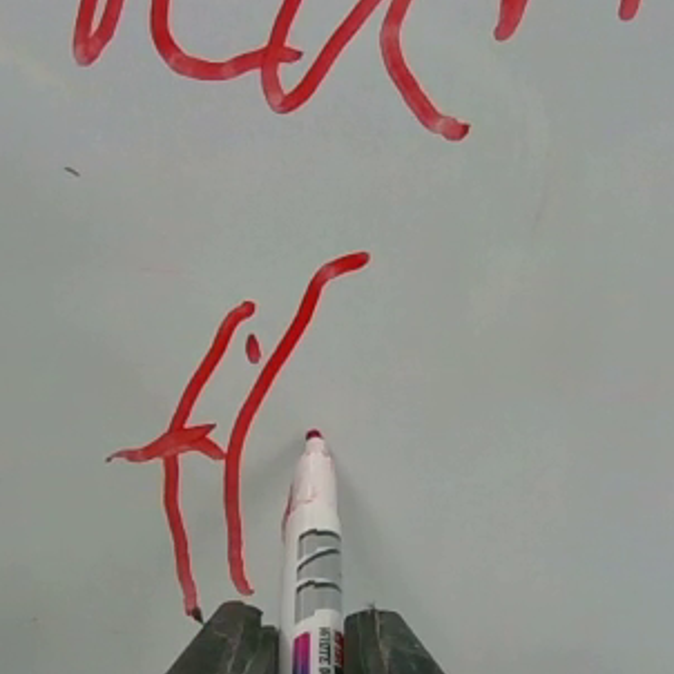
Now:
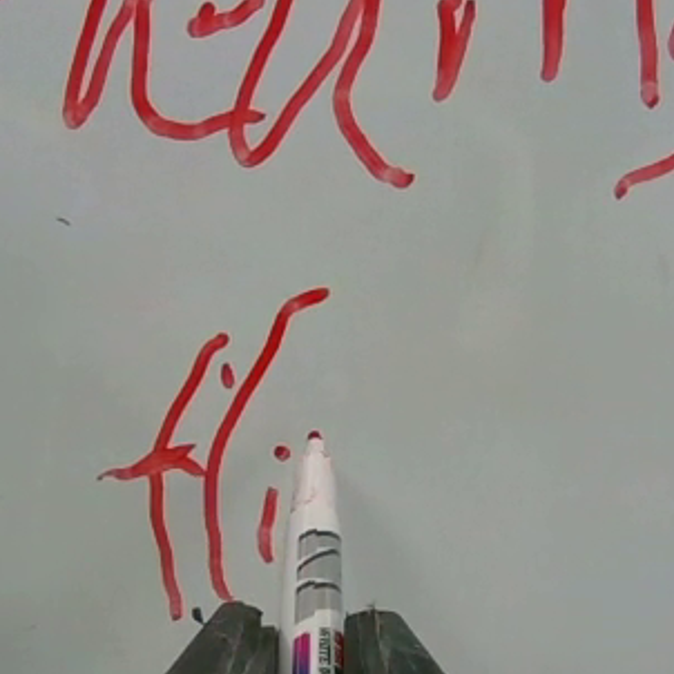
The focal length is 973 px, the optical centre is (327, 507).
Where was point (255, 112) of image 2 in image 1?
[291, 50]
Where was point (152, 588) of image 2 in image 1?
[166, 578]
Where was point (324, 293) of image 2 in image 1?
[363, 258]
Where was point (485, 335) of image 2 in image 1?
[542, 309]
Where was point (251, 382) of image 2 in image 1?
[278, 357]
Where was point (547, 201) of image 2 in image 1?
[619, 159]
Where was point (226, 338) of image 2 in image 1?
[252, 306]
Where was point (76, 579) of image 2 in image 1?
[82, 568]
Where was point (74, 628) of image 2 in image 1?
[79, 621]
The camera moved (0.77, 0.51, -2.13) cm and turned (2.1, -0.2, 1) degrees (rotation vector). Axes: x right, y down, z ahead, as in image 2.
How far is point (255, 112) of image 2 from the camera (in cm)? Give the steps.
Same point in image 1: (291, 50)
Lens distortion: small
With the camera's turn undone = (291, 50) rotated by (-2.1, 0.2, -1) degrees = (287, 94)
Disparity in x = 287 - 255 = 32 px
Pixels from centre = 287 - 327 = -40 px
Depth = (focal length * move right - pixels from centre * move ahead) / disparity = (973 * 0.77 - (-40) * (-2.13)) / 32 = (749.21 - 85.2) / 32 = 664.01 / 32 = 20.8 cm
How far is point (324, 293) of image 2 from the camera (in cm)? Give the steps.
Same point in image 1: (363, 258)
Lens distortion: small
With the camera's turn undone = (363, 258) rotated by (-2.1, 0.2, -1) degrees = (362, 295)
Disparity in x = 362 - 324 = 38 px
Pixels from centre = 362 - 327 = 35 px
Depth = (focal length * move right - pixels from centre * move ahead) / disparity = (973 * 0.77 - 35 * (-2.13)) / 38 = (749.21 - (-74.55)) / 38 = 823.76 / 38 = 21.7 cm
